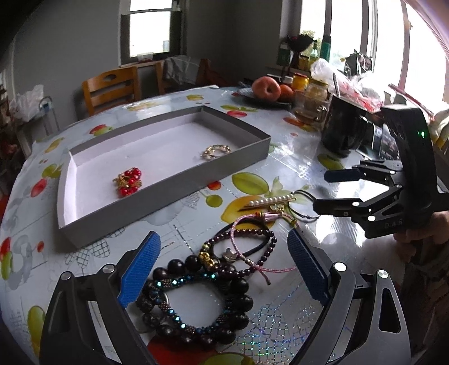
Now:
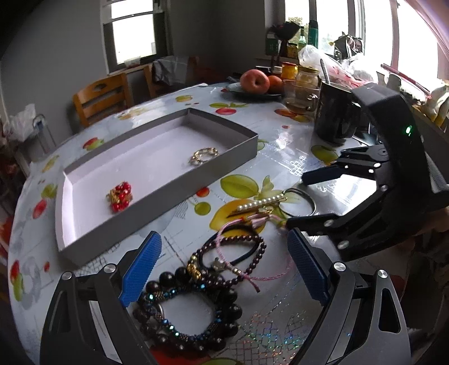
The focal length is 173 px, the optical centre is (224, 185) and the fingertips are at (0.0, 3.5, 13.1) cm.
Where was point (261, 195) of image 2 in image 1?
[271, 194]
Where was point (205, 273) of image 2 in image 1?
[218, 262]
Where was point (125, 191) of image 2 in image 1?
[136, 176]
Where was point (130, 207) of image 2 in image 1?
[138, 193]
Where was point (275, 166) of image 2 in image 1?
[284, 169]
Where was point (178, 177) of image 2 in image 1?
[190, 169]
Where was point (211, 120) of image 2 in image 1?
[224, 120]
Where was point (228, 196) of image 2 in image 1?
[240, 191]
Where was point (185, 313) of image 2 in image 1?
[193, 303]
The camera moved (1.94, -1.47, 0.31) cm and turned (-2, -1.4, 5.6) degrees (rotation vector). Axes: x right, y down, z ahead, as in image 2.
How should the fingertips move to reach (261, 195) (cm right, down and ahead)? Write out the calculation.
Same point in image 1: (271, 194)
Lens distortion: small
Corrected for the turn = (271, 194) rotated by (2, 1.4, -5.6) degrees = (276, 183)
Shift in x = 276 - 261 = 15 px
Pixels from centre = 276 - 224 = 52 px
Depth = (focal length * move right - pixels from centre * move ahead) / shift = (173 * 1.94 - 52 * 0.31) / 15 = (335.62 - 16.12) / 15 = 319.5 / 15 = 21.3 cm
Right of the camera = (x - centre x) * depth / focal length = (261 - 224) * 21.3 / 173 = 4.6 cm
Down from the camera = (y - centre y) * depth / focal length = (195 - 185) * 21.3 / 173 = 1.2 cm
From the fingertips = (right, down, depth) - fingertips = (4.6, 1.2, 21.3) - (0.0, 3.5, 13.1) = (4.6, -2.3, 8.2) cm
Between the fingers? no
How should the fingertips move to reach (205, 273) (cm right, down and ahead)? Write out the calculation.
Same point in image 1: (218, 262)
Lens distortion: large, but it has little effect on this depth
Corrected for the turn = (218, 262) rotated by (2, 1.4, -5.6) degrees = (229, 255)
Shift in x = 229 - 205 = 24 px
Pixels from centre = 229 - 224 = 5 px
Depth = (focal length * move right - pixels from centre * move ahead) / shift = (173 * 1.94 - 5 * 0.31) / 24 = (335.62 - 1.55) / 24 = 334.07 / 24 = 13.9 cm
Right of the camera ~ -1.7 cm
Down from the camera ~ 7.7 cm
From the fingertips = (right, down, depth) - fingertips = (-1.7, 7.7, 13.9) - (0.0, 3.5, 13.1) = (-1.7, 4.2, 0.8) cm
Between the fingers? no
